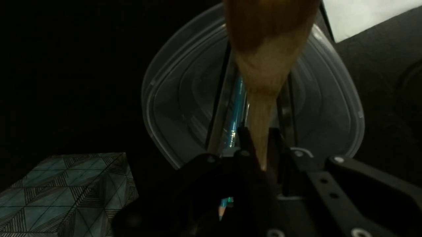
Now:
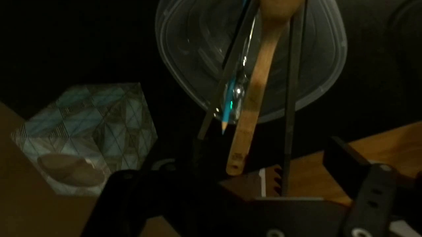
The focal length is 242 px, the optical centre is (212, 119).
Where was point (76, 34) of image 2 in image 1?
[56, 102]
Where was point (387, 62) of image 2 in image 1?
[400, 126]
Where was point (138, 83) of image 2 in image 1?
[123, 153]
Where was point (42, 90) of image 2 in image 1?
[12, 163]
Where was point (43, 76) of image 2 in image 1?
[15, 148]
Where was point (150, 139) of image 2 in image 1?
hidden
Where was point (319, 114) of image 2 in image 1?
hidden
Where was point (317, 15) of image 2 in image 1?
[324, 82]
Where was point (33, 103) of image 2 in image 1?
[1, 177]
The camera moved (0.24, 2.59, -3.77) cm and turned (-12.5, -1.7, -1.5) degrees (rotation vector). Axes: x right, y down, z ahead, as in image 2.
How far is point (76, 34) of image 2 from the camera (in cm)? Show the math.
Match in image 1: (56, 102)
Lens distortion: small
Without the rotation = (56, 102) rotated by (12.5, 1.7, 1.5) degrees = (61, 44)
Disparity in x = 61 - 76 = -15 px
Pixels from centre = 61 - 212 = -151 px
Depth = (focal length × move right - pixels from centre × move ahead) / disparity = (242 × 0.24 - (-151) × (-3.77)) / (-15) = (58.08 - 569.27) / (-15) = -511.19 / (-15) = 34.1 cm
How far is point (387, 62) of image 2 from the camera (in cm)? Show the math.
Match in image 1: (400, 126)
Lens distortion: small
Without the rotation = (400, 126) rotated by (12.5, 1.7, 1.5) degrees = (415, 77)
Disparity in x = 415 - 387 = 28 px
Pixels from centre = 415 - 212 = 203 px
Depth = (focal length × move right - pixels from centre × move ahead) / disparity = (242 × 0.24 - 203 × (-3.77)) / 28 = (58.08 - (-765.31)) / 28 = 823.39 / 28 = 29.4 cm
